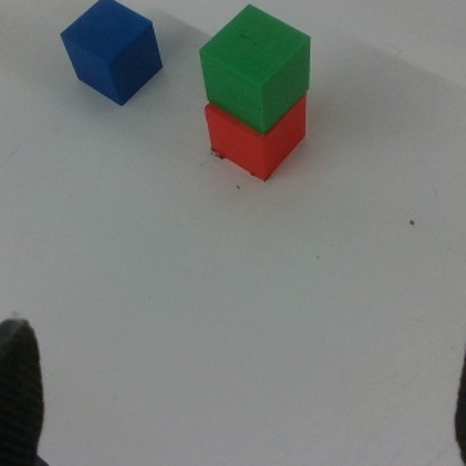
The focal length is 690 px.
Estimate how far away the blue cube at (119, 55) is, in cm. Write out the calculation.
True size ≈ 6.8 cm
Edge pixels: (82, 15), (145, 82)
Size in the image = √((145 - 82)² + (82 - 15)²) = 92 px
Depth = focal length × true size / size in the image = 690 × 6.8 / 92 = 51.0 cm
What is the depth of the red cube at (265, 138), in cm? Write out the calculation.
True size ≈ 6.6 cm
Edge pixels: (211, 144), (304, 135)
Size in the image = √((304 - 211)² + (144 - 135)²) = 93 px
Depth = focal length × true size / size in the image = 690 × 6.6 / 93 = 49.0 cm
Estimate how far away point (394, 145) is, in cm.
49.4
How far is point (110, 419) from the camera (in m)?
0.403
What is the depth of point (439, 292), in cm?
43.0
